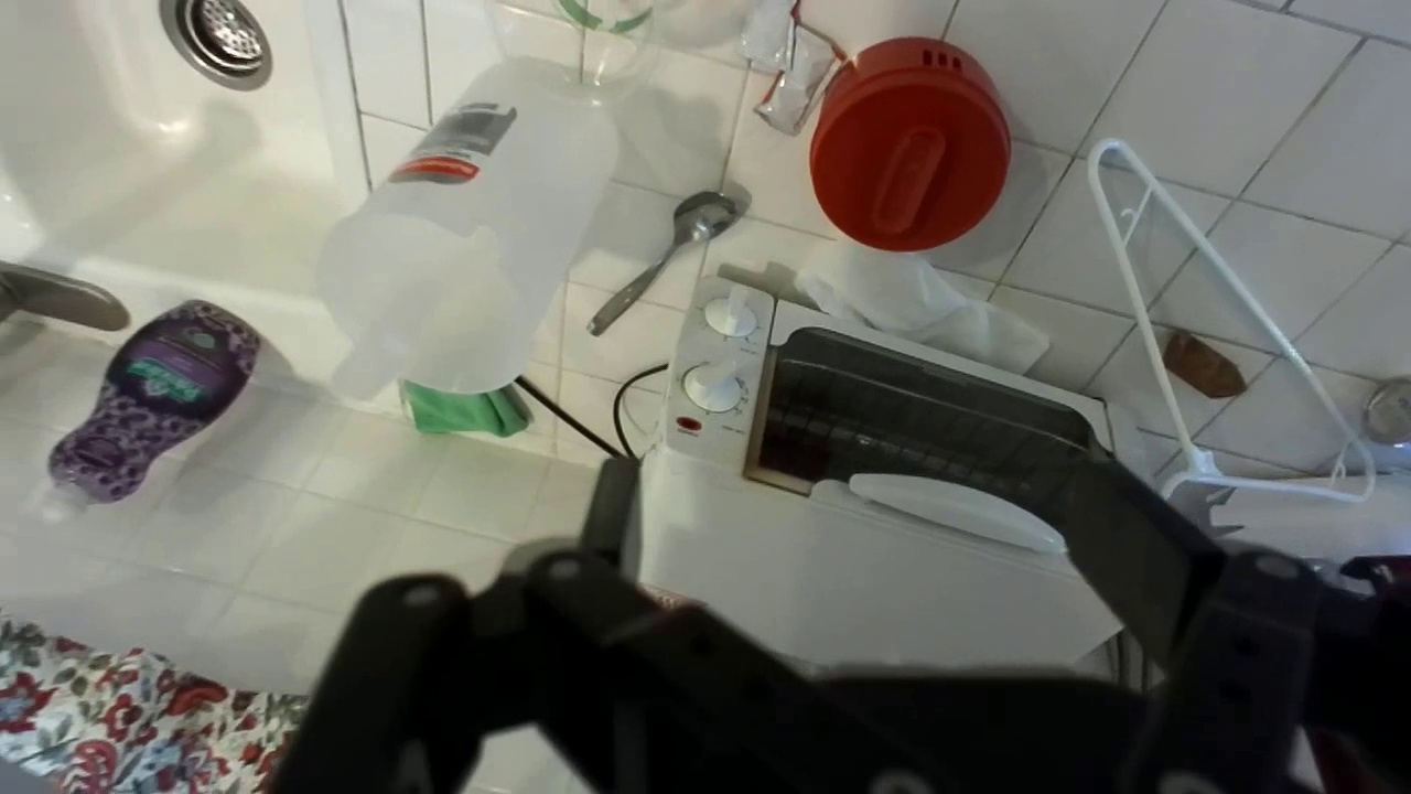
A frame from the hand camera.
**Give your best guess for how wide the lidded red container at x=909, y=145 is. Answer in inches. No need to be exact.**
Looks like 5 in.

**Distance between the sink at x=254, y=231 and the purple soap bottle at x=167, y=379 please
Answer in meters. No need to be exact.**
Around 0.20 m, point to point.

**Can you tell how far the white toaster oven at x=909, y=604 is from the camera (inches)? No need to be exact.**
I'd estimate 23 in.

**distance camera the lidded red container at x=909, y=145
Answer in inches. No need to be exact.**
The depth is 19 in.

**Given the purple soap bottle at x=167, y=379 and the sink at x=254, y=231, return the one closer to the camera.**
The purple soap bottle is closest.

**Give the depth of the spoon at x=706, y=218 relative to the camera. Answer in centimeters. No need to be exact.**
It's about 60 cm away.

